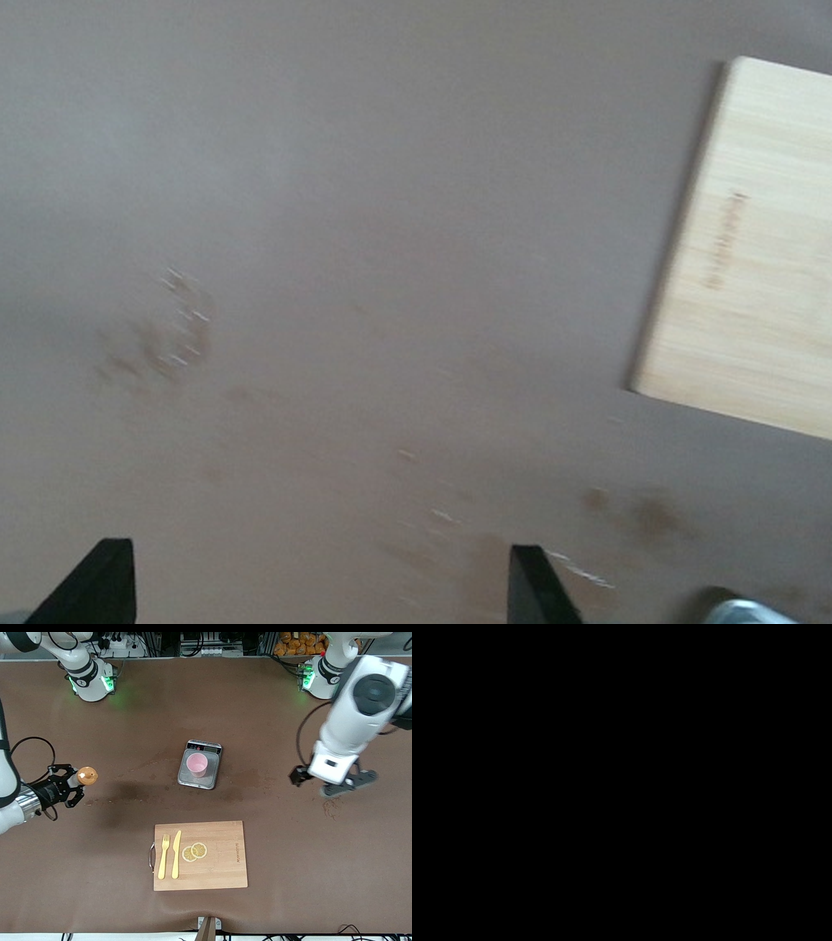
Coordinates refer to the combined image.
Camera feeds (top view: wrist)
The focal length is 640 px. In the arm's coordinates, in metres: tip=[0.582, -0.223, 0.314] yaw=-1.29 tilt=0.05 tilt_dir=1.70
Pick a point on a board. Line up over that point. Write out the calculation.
Board: pixel (769, 250)
Spot straight below the gripper: (372, 386)
Error right in the image ≈ 0.281 m
Error up in the image ≈ 0.095 m
Image right, in the arm's axes = (cos(yaw), sin(yaw)) = (cos(-1.29), sin(-1.29)) = (0.277, -0.961)
Image up, in the arm's axes = (-sin(yaw), cos(yaw)) = (0.961, 0.277)
Move = error right · image right + error up · image up = 0.281 · (0.277, -0.961) + 0.095 · (0.961, 0.277) = (0.169, -0.244) m
Goal = tip + move = (0.582, -0.223) + (0.169, -0.244) = (0.751, -0.467) m
Distance to move = √(0.169² + (-0.244)²) = 0.297 m
Lined up before moving (within 0.02 m)? 0.297 ≥ 0.02, so no
